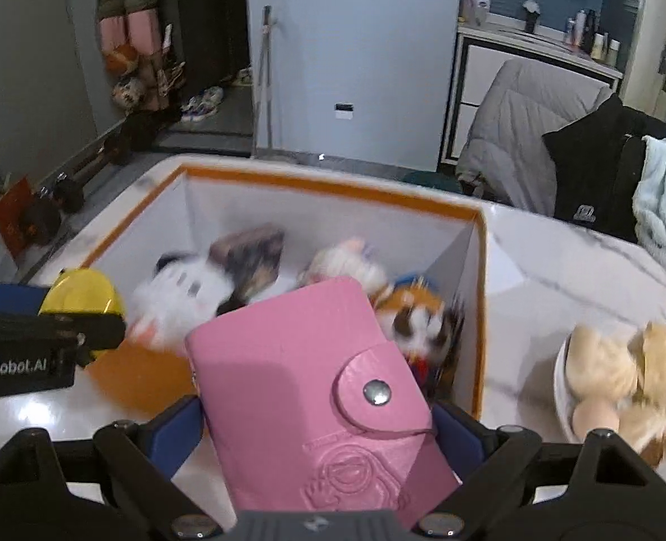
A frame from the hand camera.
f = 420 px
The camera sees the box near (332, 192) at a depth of 36.0 centimetres.
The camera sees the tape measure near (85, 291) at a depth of 18.2 centimetres.
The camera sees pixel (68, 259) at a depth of 40.1 centimetres.
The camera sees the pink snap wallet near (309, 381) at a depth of 11.0 centimetres.
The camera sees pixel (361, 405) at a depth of 10.5 centimetres.
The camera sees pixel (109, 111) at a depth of 225.8 centimetres.
